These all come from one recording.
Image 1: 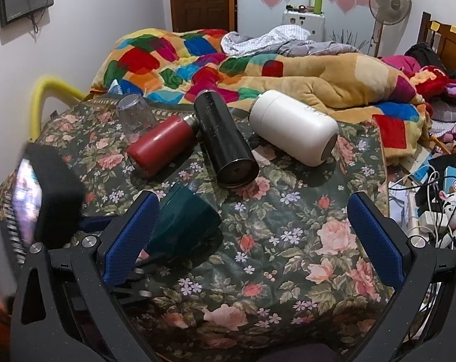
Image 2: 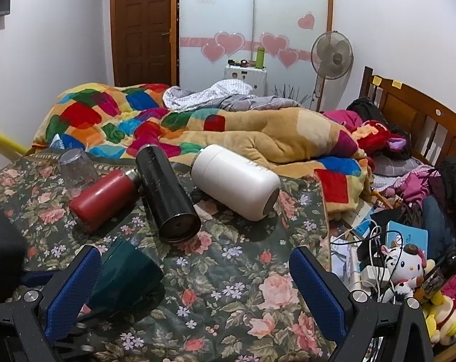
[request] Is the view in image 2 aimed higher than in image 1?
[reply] yes
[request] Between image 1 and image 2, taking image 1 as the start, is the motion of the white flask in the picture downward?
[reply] yes
